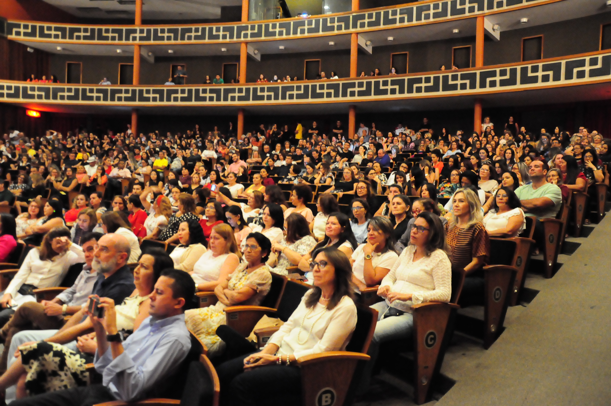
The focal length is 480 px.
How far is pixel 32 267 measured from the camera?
308 centimetres

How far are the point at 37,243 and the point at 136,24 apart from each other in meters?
11.3

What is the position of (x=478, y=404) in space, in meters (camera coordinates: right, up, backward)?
(0.78, -0.91, -2.15)

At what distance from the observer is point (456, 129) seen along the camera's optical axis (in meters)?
12.5

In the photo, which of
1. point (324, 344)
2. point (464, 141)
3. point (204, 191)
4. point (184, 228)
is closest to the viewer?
point (324, 344)

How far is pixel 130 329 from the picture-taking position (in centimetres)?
220

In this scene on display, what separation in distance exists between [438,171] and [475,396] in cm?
482

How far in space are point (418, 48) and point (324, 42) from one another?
254 cm

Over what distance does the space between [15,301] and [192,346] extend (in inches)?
72.0

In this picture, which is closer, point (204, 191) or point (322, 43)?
point (204, 191)

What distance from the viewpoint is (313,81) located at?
12086 mm

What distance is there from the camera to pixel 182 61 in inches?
604

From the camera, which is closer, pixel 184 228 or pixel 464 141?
pixel 184 228

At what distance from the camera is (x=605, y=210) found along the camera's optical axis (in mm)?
4914

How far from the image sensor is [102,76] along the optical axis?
1559 centimetres

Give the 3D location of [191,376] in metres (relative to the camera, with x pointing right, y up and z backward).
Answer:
(-0.38, -0.58, -1.61)

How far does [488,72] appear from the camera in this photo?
992 cm

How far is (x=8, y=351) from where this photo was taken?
232 cm

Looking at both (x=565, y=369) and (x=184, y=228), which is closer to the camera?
(x=565, y=369)

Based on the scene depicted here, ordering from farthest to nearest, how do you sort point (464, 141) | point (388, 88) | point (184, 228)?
point (388, 88), point (464, 141), point (184, 228)

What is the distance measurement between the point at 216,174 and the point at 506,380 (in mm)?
5459

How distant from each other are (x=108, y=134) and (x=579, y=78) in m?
11.9

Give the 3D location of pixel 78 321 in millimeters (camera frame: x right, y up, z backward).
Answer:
(-1121, -585, -2361)
